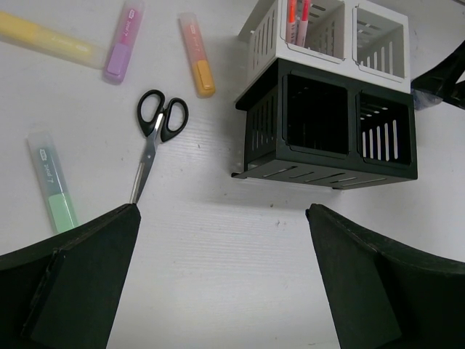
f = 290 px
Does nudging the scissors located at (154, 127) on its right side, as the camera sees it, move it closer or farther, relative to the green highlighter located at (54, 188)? closer
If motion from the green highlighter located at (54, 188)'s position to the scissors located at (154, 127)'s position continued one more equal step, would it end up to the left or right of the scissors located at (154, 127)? right
